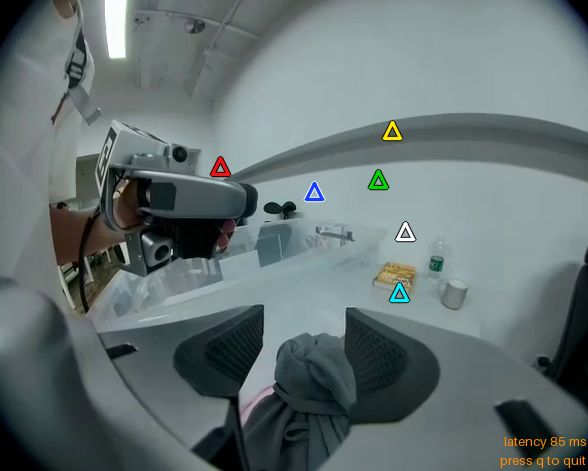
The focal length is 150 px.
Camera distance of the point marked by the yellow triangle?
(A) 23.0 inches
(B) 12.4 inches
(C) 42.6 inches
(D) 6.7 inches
A

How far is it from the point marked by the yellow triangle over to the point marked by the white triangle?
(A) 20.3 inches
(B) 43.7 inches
A

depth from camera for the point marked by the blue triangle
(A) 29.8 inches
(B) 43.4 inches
B

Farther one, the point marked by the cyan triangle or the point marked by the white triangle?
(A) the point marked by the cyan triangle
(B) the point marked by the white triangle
B

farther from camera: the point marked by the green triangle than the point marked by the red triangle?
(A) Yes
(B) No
B

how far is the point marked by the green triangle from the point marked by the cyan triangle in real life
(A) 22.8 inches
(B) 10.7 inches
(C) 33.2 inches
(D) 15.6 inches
A

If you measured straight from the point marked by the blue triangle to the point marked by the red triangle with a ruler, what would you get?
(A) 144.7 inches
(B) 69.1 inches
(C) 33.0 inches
B

